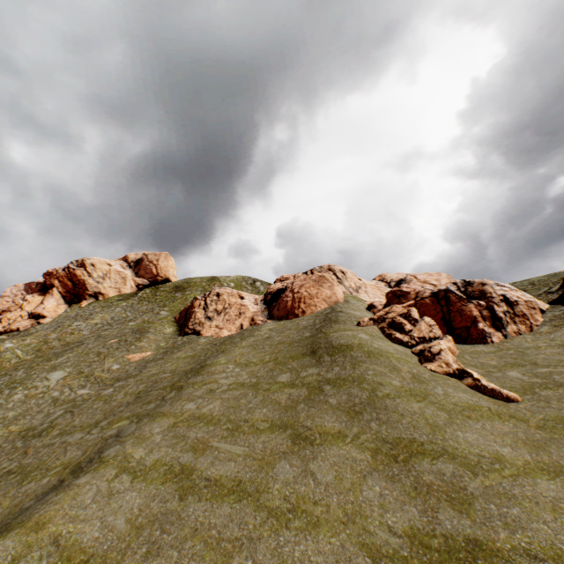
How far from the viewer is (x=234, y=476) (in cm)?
995

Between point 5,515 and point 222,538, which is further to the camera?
point 5,515

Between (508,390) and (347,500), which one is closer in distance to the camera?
(347,500)

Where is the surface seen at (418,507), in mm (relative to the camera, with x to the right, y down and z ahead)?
(3972, 6568, 8227)

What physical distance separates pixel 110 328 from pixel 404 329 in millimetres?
40505

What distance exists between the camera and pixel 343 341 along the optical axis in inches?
736

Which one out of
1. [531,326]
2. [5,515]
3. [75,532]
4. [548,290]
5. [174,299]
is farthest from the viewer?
[174,299]

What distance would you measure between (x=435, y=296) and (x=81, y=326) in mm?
48705

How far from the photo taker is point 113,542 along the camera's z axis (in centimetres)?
810

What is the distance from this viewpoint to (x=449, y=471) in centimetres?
905

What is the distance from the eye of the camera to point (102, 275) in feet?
206

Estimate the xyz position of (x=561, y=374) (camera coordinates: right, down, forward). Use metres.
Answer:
(14.56, 4.79, 14.67)

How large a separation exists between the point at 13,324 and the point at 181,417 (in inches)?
2227

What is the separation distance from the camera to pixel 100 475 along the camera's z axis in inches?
419

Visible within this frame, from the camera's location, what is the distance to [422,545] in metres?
7.21

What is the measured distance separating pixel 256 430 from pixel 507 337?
20.9 m

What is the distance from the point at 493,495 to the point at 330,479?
4.67 meters

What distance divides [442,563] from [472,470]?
130 inches

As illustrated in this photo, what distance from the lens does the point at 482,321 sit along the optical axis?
22.6 meters

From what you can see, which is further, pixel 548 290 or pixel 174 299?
pixel 174 299

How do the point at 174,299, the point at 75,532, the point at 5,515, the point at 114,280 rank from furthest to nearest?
the point at 114,280 → the point at 174,299 → the point at 5,515 → the point at 75,532

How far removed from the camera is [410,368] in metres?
15.4

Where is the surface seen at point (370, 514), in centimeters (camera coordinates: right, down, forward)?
(256, 670, 814)
